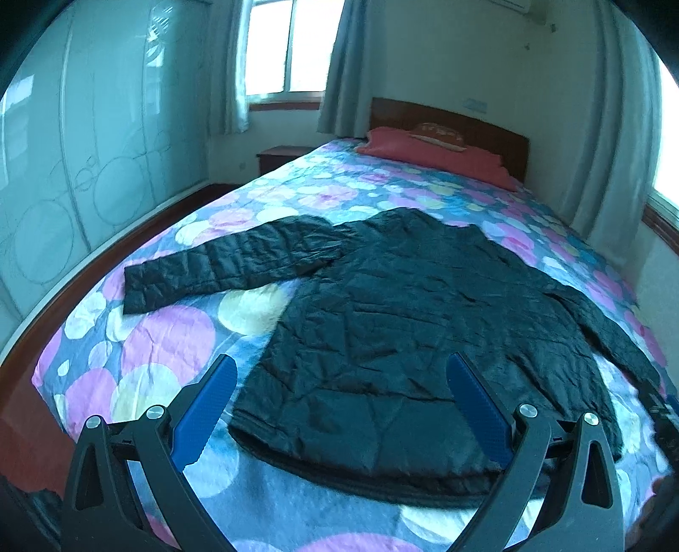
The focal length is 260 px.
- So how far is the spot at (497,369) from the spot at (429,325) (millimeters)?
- Around 108 millimeters.
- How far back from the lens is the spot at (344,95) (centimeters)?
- Around 141.2 centimeters.
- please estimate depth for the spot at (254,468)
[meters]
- Around 0.181 meters.
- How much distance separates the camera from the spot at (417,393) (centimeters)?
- Around 24.1 centimeters.
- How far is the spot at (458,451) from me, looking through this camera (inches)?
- Around 7.3 inches.
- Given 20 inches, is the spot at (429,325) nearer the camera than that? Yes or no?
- Yes.
